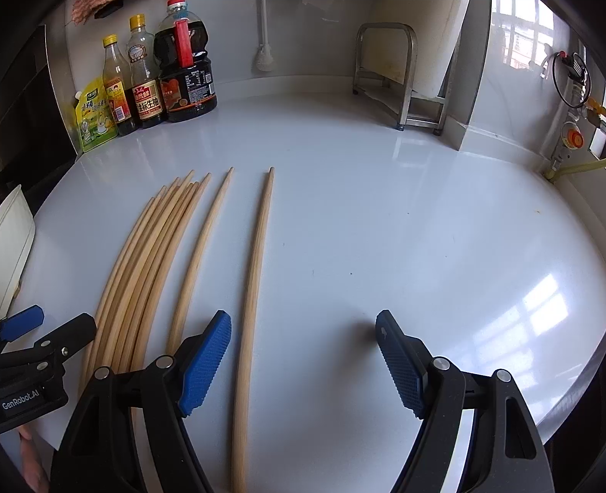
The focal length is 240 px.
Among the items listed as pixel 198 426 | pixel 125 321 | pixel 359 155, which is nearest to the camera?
pixel 198 426

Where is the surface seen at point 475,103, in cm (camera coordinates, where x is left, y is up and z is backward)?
(-24.1, 20.6, -21.8)

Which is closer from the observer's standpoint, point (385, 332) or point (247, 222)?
point (385, 332)

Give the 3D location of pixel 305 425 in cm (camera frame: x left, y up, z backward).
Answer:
(-0.1, -8.2, -8.6)

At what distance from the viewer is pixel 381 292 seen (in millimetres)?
131

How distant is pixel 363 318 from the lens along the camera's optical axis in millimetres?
121

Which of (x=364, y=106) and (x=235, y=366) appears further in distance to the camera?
(x=364, y=106)

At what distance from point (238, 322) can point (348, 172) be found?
0.535ft

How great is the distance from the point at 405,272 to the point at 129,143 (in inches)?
18.79

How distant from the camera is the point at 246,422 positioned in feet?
0.28

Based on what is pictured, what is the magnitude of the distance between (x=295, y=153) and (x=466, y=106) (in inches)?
10.47

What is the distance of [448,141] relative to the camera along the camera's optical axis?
0.29 m

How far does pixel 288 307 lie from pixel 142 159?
29.9cm

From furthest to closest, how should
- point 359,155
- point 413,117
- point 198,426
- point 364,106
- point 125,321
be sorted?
point 364,106 > point 413,117 > point 359,155 > point 125,321 > point 198,426

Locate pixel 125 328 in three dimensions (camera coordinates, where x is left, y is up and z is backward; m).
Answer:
(0.109, -0.048, -0.108)

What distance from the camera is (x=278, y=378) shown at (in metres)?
0.10

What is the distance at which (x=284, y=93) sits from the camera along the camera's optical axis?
416mm

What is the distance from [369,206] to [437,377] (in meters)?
0.14

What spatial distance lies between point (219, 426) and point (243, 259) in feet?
0.33

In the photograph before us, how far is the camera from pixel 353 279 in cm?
13.8

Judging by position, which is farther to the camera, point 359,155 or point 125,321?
point 359,155

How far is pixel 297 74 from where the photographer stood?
396 millimetres

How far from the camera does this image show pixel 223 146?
255 millimetres
